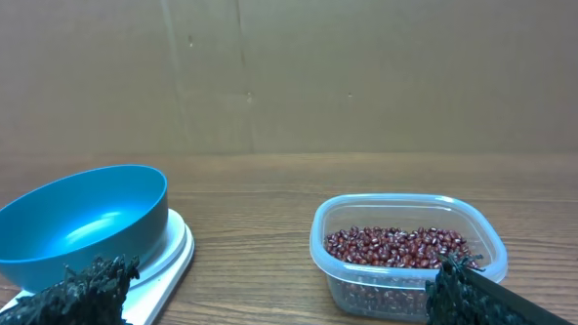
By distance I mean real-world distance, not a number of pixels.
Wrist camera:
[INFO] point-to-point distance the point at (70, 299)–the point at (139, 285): 27.5 centimeters
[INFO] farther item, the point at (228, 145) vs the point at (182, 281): The point at (228, 145)
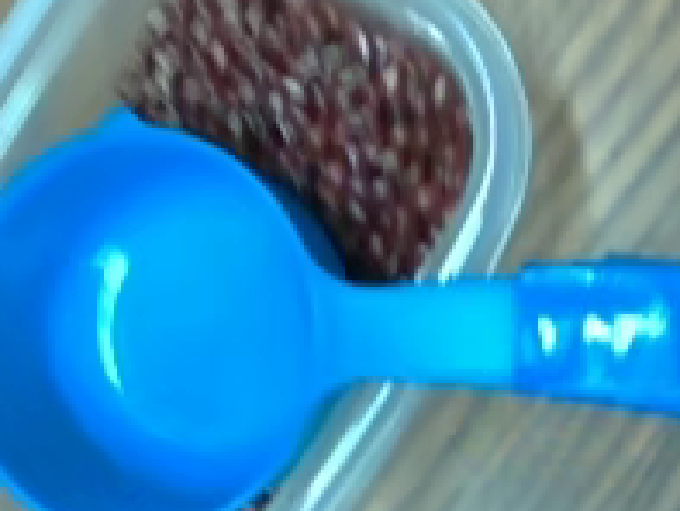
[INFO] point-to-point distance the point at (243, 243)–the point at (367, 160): 3.5 centimeters
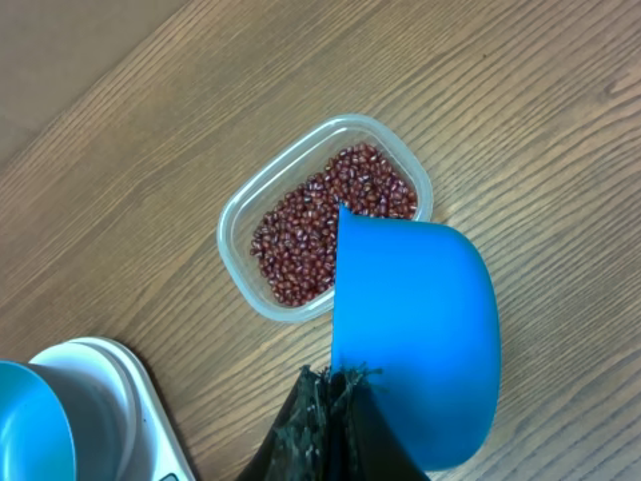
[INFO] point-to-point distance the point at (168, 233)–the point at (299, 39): 23.5 centimeters
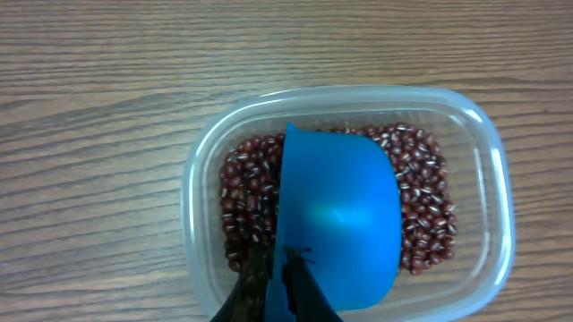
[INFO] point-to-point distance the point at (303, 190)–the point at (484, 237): 11.2 centimeters
